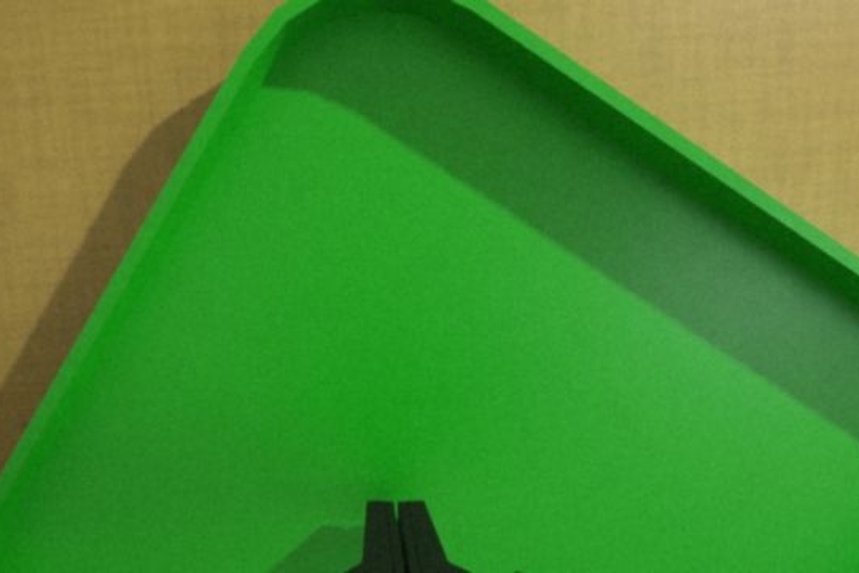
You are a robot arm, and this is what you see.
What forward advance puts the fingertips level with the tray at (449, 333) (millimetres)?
8 mm
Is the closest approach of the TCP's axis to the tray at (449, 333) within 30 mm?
No
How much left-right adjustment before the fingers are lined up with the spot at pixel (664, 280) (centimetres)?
7.5 cm right
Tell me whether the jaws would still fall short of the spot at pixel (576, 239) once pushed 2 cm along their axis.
No
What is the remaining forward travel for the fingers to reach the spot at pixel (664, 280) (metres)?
0.008 m
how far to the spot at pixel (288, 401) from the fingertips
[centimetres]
4.4 cm
